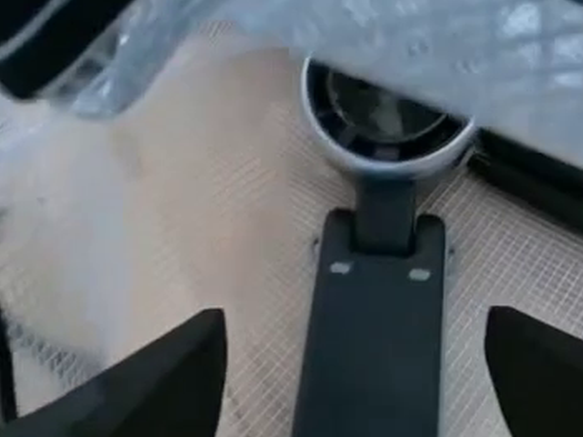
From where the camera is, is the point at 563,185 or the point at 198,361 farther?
the point at 563,185

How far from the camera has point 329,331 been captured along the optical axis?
16.3cm

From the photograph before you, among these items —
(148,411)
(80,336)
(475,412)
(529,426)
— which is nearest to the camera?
(148,411)

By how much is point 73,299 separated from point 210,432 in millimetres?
129

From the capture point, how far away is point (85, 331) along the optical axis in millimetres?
194

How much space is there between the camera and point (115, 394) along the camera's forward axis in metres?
0.068

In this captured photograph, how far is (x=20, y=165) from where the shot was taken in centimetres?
24.3

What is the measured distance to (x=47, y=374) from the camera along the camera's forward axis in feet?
0.616

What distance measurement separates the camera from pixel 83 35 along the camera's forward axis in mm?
60

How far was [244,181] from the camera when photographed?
0.722 ft

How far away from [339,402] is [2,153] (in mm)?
192

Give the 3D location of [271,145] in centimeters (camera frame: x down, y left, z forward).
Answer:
(-3.0, 0.8, 22.8)

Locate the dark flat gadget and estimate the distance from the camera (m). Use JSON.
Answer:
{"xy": [366, 389], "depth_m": 0.153}

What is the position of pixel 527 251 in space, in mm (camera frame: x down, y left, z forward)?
(12, -83, 186)

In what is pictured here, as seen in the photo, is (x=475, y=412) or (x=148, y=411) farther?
(x=475, y=412)

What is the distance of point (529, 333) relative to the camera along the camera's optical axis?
88mm

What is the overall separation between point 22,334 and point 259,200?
3.93 inches

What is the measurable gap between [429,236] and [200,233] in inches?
3.43
